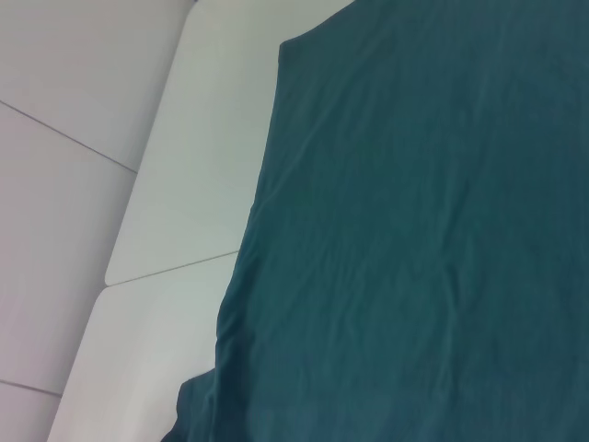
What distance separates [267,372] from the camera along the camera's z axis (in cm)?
49.8

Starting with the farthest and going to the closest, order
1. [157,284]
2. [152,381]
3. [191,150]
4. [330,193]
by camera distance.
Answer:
1. [191,150]
2. [157,284]
3. [152,381]
4. [330,193]

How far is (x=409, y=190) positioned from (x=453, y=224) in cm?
6.1

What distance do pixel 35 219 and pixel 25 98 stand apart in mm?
194

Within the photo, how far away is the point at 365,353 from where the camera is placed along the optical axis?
0.430 m

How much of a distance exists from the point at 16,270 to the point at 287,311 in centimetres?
52.0

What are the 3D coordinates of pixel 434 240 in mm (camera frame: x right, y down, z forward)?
(103, 13, 428)

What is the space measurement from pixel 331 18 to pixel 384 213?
1.063 feet

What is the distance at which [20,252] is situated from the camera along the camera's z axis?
84.5cm

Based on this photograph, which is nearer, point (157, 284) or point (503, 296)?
point (503, 296)

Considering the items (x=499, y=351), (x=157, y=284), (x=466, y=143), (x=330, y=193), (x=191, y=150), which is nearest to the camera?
(x=499, y=351)

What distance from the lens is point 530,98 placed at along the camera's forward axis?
1.371 ft

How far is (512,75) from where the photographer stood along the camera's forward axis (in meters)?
0.440

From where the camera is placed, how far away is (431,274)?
0.416 metres

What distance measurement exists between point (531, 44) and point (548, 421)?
283 millimetres

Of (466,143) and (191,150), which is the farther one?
(191,150)

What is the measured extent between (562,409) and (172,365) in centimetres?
43.3

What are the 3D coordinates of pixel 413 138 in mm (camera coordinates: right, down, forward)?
(100, -75, 492)

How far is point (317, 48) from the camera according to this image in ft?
2.258

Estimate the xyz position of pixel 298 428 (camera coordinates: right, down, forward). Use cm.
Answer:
(-0.1, 16.3, 44.6)

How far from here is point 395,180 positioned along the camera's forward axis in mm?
487

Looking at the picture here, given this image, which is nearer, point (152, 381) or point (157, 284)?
point (152, 381)

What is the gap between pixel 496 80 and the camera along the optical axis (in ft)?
1.478
